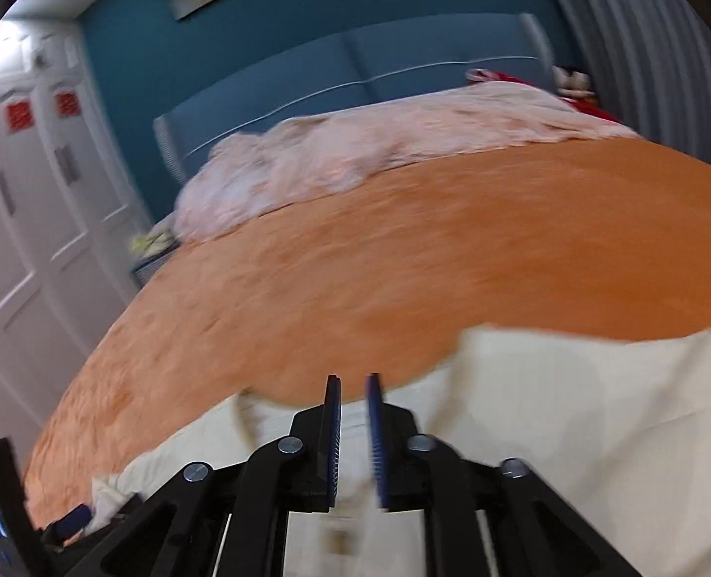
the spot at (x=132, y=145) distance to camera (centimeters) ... 127
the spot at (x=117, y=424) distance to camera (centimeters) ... 26
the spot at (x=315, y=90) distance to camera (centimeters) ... 111
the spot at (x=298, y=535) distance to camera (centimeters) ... 12
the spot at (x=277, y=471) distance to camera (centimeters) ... 6
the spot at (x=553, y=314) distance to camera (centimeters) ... 21
